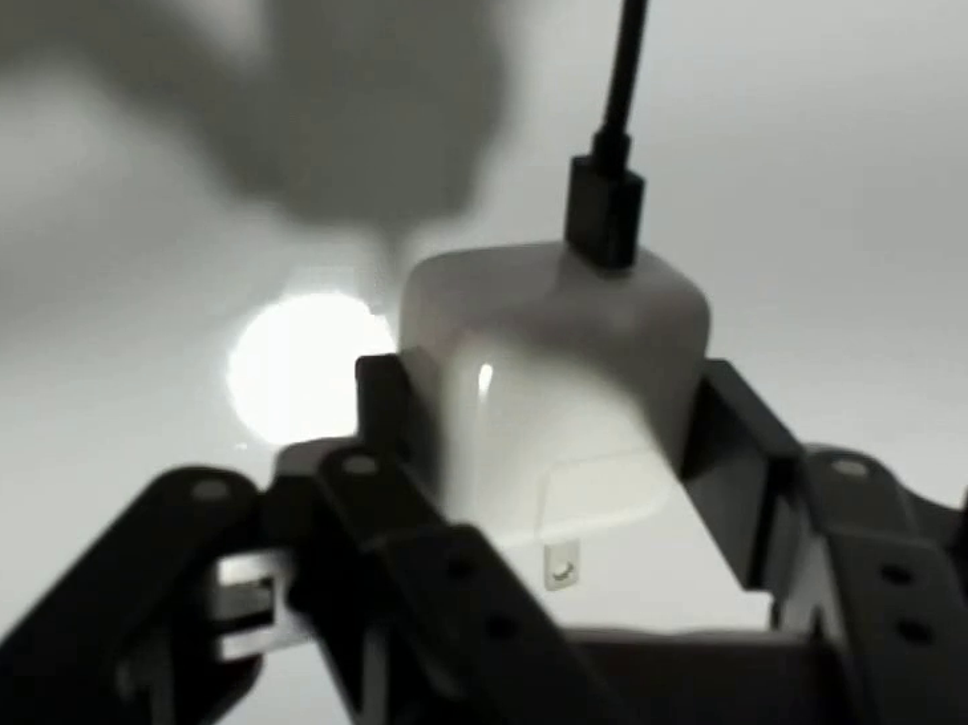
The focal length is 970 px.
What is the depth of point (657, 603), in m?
0.285
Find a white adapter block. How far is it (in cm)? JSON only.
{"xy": [549, 348], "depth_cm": 14.6}
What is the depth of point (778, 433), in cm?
13.8
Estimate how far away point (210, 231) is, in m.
0.202
